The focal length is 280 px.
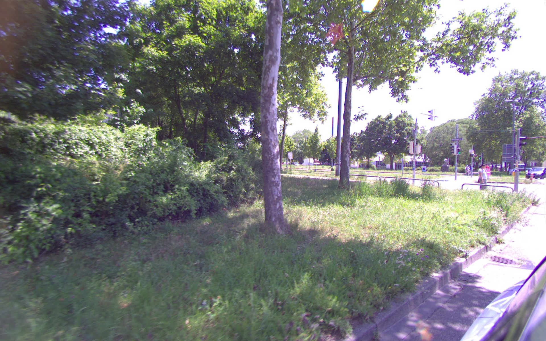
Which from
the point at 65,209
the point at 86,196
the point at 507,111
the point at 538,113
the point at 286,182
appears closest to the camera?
the point at 65,209

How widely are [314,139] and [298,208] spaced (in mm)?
33478

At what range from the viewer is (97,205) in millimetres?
4717

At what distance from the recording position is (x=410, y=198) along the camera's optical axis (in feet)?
33.4

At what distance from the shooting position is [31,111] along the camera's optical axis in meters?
4.54

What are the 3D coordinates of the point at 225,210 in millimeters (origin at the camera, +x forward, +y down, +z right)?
(7711, 1125, -1200)

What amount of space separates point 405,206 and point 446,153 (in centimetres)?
7759

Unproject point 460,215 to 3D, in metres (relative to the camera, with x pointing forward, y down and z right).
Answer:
(6.49, 1.07, 4.39)

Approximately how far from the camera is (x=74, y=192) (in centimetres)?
472

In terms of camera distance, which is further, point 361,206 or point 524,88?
point 524,88

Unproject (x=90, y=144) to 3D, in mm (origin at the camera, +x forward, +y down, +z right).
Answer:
(8887, -678, -5630)

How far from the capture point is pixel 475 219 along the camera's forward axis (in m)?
6.01

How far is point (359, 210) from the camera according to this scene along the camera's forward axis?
7.01m

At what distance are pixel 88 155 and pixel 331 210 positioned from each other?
749 cm

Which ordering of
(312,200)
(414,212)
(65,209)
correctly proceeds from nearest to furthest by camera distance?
(65,209), (414,212), (312,200)

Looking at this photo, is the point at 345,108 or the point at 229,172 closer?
the point at 229,172

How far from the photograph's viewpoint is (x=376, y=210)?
738 centimetres

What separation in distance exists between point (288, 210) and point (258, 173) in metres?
2.84

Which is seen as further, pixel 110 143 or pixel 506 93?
pixel 506 93

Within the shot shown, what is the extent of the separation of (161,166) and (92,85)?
1.99m

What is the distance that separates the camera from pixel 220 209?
7388 mm

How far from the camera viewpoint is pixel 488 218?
19.6 ft

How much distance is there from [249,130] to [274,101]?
12125 mm
